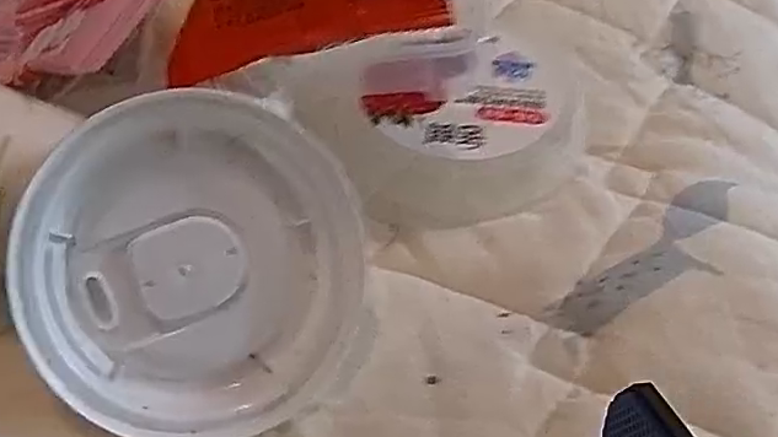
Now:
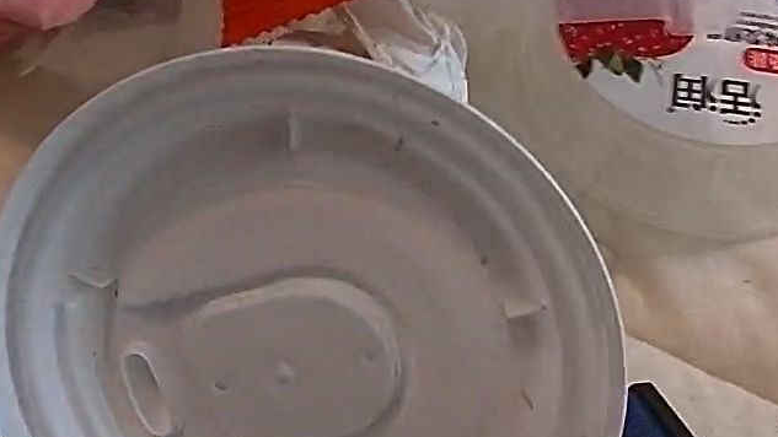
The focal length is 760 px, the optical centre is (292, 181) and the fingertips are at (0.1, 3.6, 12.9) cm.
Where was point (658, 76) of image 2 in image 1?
[420, 124]
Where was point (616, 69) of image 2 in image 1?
[396, 120]
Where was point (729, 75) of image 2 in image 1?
[466, 123]
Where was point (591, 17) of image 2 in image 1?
[382, 91]
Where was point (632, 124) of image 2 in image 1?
[406, 152]
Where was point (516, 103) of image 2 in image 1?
[331, 134]
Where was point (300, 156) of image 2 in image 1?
[183, 149]
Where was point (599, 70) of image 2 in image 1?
[385, 121]
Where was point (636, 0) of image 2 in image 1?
[411, 79]
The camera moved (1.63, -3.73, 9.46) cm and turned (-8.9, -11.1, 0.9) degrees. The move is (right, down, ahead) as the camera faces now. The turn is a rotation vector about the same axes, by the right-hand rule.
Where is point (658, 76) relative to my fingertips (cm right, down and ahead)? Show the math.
Same point in image 1: (420, 124)
Lens distortion: too large to triangulate
Depth by eye: about 14.0 cm
Right of the camera: about 7.4 cm
Down from the camera: about -2.1 cm
Offset = (right, down, depth) - fingertips = (7.4, -2.1, 14.0) - (0.1, 3.6, 12.9) = (7.3, -5.7, 1.1) cm
Is that point where the fingertips would close? no
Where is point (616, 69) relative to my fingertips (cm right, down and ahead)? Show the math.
Same point in image 1: (396, 120)
Lens distortion: too large to triangulate
Depth by eye: about 14.4 cm
Right of the camera: about 6.6 cm
Down from the camera: about -2.3 cm
Offset = (right, down, depth) - fingertips = (6.6, -2.3, 14.4) - (0.1, 3.6, 12.9) = (6.5, -5.9, 1.5) cm
Is that point where the fingertips would close? no
